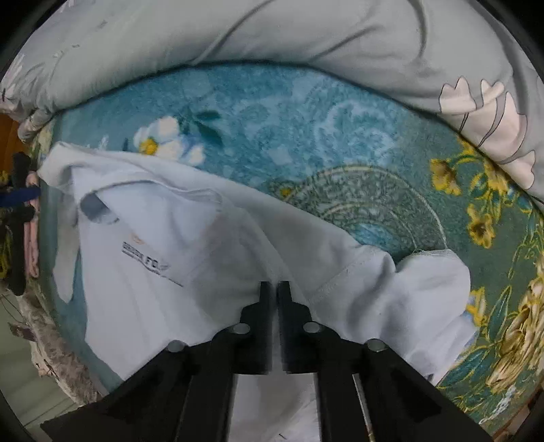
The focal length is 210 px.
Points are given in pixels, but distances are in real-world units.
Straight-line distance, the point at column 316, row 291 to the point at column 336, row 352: 67 mm.
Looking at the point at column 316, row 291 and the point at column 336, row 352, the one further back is the point at column 316, row 291.
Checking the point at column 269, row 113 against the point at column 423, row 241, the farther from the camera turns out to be the point at column 269, row 113.
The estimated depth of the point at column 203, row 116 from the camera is 160 mm.
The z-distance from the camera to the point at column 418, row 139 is 109 mm.
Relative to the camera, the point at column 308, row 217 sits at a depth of 134 mm.
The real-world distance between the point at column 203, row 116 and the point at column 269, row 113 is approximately 65 mm.
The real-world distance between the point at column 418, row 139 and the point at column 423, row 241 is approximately 72 mm.
